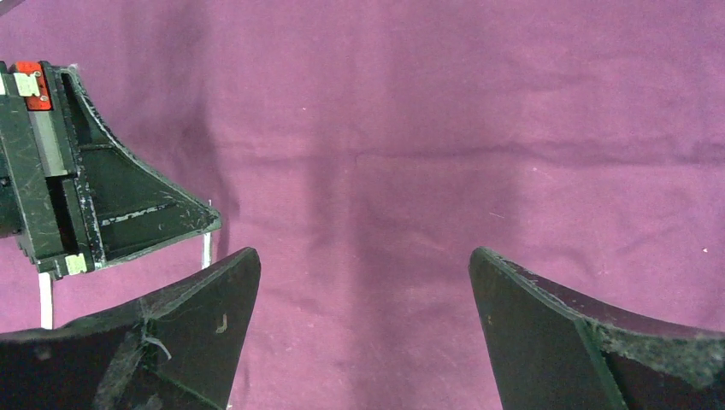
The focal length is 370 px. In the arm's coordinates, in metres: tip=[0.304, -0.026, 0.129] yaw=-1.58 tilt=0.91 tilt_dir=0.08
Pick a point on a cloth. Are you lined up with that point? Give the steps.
Cloth: at (396, 132)
Spot straight below the gripper: (384, 239)
Gap right in the image ≈ 0.009 m
Gap up in the image ≈ 0.078 m
Image right, in the arm's axes = (cos(yaw), sin(yaw)) = (cos(-1.58), sin(-1.58)) = (-0.009, -1.000)
Image up, in the arm's axes = (-sin(yaw), cos(yaw)) = (1.000, -0.009)
Move = gap right * image right + gap up * image up = 0.009 * (-0.009, -1.000) + 0.078 * (1.000, -0.009) = (0.078, -0.010) m
Goal = tip + move = (0.304, -0.026) + (0.078, -0.010) = (0.382, -0.036) m
Length of the move = sqrt(0.078^2 + (-0.010)^2) = 0.079 m
Lined up (within 0.02 m)? 0.079 >= 0.02, so no
